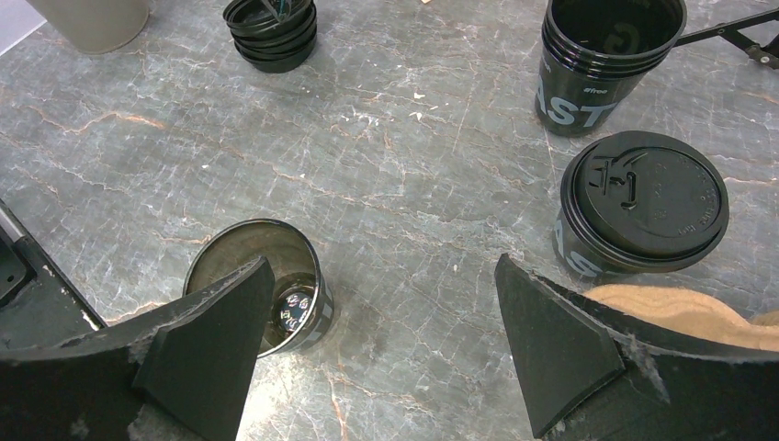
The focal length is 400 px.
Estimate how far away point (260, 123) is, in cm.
41.5
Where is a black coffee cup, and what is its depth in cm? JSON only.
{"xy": [609, 39], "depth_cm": 32.5}
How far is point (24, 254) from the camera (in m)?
0.385
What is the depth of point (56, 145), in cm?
43.9
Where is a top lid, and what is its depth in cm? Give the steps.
Position in the image: (650, 193)
Opposite edges: (599, 143), (703, 247)
Apparent size = √((703 − 599)² + (247 − 143)²) = 147 px
Real size ≈ 7.9 cm
Distance = focal length × real size ÷ apparent size = 400 × 7.9 ÷ 147 = 21.5 cm
